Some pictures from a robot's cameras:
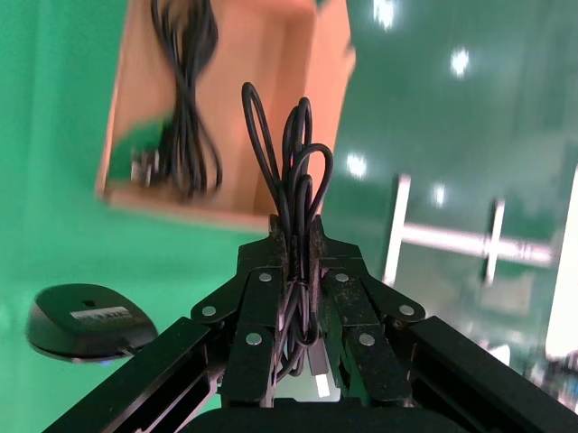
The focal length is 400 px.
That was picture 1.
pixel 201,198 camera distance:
16.1 inches
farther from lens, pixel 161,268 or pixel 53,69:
pixel 161,268
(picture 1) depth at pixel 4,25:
11.8 inches
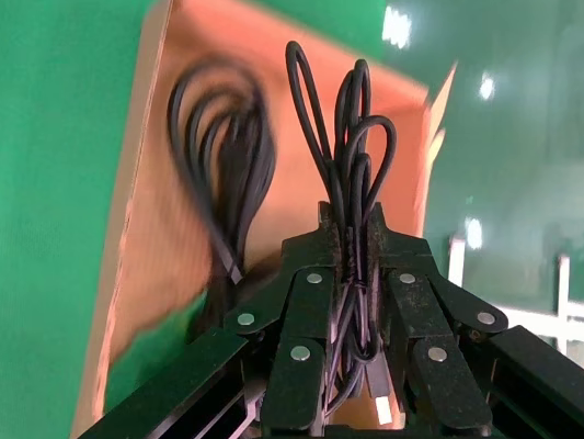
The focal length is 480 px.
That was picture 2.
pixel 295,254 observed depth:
5.0 inches
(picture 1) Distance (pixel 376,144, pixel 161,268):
14.7 inches
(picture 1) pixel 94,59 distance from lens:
13.5 inches
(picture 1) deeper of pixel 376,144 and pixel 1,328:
pixel 376,144
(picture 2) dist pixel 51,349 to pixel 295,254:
6.5 inches
